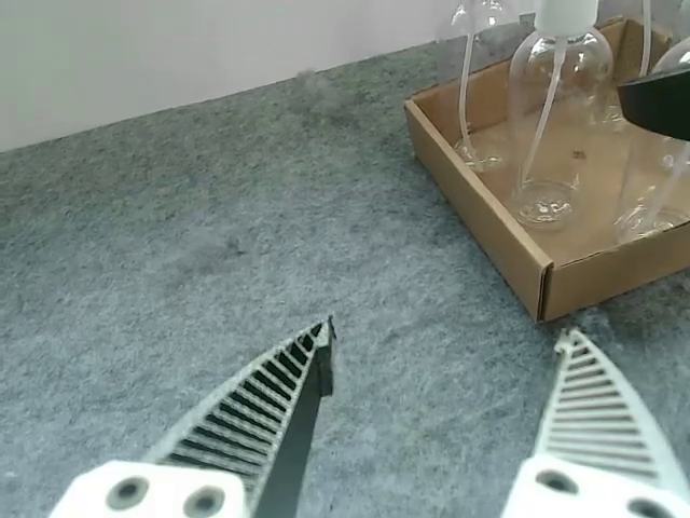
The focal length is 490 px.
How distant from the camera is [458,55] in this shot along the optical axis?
10.12 inches

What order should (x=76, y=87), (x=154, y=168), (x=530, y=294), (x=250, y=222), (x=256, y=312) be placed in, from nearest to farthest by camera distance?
(x=530, y=294) → (x=256, y=312) → (x=250, y=222) → (x=154, y=168) → (x=76, y=87)

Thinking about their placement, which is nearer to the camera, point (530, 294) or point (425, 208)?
point (530, 294)

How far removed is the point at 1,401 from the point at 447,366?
0.240m

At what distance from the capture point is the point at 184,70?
424 mm

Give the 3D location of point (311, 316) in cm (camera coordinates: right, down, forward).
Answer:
(-1.7, 3.0, 25.4)

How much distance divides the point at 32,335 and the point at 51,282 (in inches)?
1.67

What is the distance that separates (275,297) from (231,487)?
0.637 ft

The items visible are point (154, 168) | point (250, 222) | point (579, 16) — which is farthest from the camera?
point (154, 168)

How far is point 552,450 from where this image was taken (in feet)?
0.271

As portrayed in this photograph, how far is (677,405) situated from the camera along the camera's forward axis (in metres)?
0.187

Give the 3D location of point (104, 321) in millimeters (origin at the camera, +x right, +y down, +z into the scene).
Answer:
(-141, 36, 288)

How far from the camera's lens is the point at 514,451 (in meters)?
0.189

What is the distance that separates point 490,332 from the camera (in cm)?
22.5

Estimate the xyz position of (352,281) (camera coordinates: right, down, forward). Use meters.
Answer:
(0.004, 0.012, 0.264)

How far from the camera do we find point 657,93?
157mm

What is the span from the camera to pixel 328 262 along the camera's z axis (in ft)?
0.907

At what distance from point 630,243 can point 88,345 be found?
0.278m

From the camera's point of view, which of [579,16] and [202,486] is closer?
[202,486]

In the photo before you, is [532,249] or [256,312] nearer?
[532,249]

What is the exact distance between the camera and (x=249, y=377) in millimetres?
106

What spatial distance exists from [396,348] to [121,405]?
0.464ft

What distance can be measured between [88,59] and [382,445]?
15.65 inches
